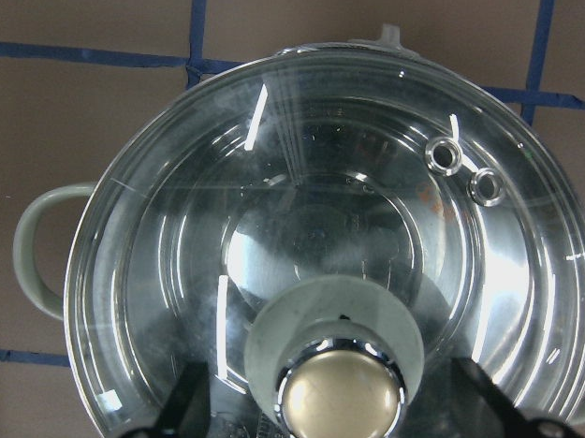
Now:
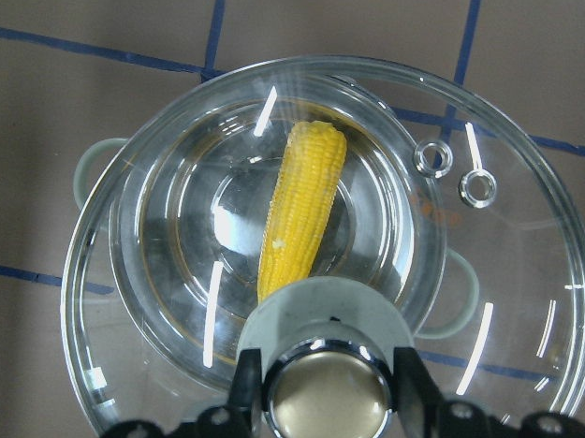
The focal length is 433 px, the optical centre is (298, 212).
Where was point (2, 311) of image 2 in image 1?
out of view
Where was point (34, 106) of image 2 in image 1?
out of view
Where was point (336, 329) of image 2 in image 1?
moved
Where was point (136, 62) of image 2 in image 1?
[95, 61]
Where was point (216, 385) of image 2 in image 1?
out of view
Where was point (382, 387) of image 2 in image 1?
moved
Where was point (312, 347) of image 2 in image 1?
moved
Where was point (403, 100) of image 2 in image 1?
[466, 75]
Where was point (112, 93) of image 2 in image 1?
[69, 107]
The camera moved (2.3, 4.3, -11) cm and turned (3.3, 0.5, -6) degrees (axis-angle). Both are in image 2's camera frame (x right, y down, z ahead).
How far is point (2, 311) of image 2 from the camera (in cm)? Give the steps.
Same point in image 1: out of view, so can't triangulate
Estimated depth ≈ 45.3 cm
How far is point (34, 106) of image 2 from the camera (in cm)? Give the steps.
Same point in image 1: out of view, so can't triangulate
Estimated depth ≈ 42.8 cm
